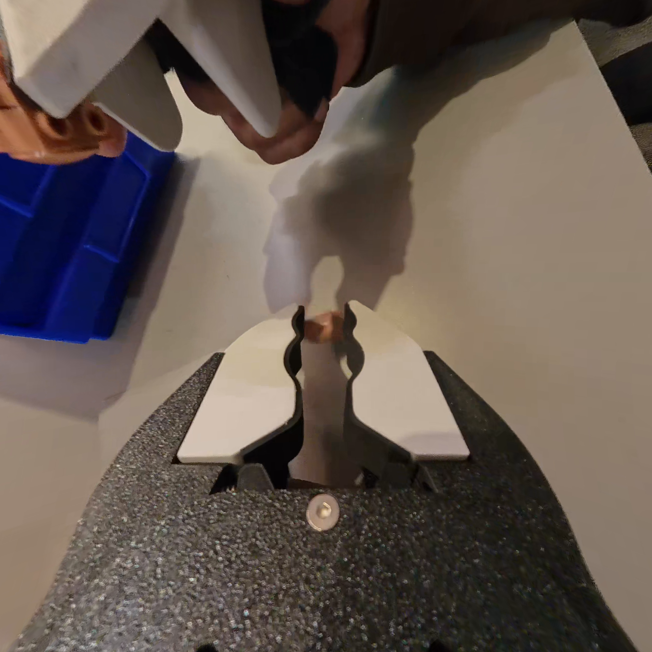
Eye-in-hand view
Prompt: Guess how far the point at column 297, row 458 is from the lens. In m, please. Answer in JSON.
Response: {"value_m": 0.152}

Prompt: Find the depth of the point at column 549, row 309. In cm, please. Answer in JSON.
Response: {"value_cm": 13.9}

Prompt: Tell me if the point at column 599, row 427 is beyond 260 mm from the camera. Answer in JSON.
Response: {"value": false}

